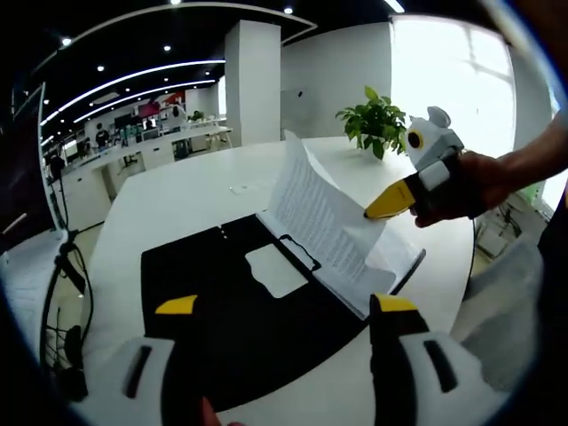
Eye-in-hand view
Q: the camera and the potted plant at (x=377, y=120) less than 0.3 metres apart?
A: nope
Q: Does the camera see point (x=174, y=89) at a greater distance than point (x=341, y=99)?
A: yep
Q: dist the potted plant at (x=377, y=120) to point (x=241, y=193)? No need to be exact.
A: Just about 0.7 metres.
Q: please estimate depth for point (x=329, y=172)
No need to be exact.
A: The camera is 0.7 metres from point (x=329, y=172).
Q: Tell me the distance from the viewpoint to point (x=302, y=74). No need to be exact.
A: Its depth is about 2.7 metres.
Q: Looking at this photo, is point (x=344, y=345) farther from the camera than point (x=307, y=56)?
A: nope
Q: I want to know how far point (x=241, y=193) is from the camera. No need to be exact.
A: 0.5 metres, roughly.
